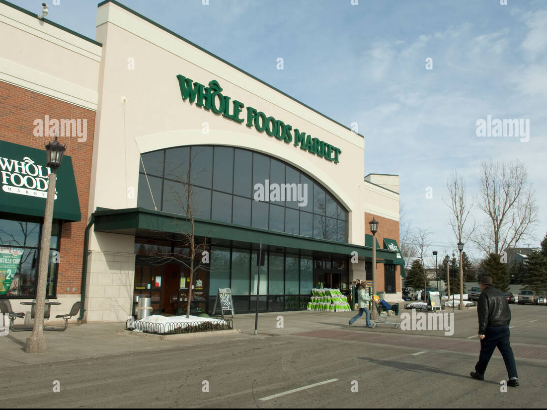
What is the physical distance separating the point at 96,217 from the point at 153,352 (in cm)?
728

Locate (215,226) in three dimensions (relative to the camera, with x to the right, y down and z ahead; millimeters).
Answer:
(-2364, 892, 18899)

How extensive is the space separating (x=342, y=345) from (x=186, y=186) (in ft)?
32.7

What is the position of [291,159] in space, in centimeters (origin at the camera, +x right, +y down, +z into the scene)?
(104, -263, 2665)

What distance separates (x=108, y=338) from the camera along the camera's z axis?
13.3m

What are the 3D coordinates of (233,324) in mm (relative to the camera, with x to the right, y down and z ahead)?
(-1566, 4736, 18041)

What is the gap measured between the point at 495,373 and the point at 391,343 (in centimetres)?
512

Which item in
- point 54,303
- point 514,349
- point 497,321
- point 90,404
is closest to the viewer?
point 90,404

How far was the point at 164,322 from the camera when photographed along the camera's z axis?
14.1 metres

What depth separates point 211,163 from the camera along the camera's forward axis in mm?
21775

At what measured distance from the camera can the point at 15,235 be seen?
50.1ft

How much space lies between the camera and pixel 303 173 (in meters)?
28.2

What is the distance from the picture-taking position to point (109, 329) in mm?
15164

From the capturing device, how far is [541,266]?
62.1m

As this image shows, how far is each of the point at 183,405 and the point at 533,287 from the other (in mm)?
66849

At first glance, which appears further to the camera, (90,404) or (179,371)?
(179,371)

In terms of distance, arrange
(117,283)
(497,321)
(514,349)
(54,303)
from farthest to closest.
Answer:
1. (117,283)
2. (54,303)
3. (514,349)
4. (497,321)

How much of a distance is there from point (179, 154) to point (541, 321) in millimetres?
20031

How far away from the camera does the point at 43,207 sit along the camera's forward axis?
15013 millimetres

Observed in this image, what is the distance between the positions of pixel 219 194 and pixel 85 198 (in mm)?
6662

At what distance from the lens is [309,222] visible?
1104 inches

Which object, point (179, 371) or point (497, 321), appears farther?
point (179, 371)
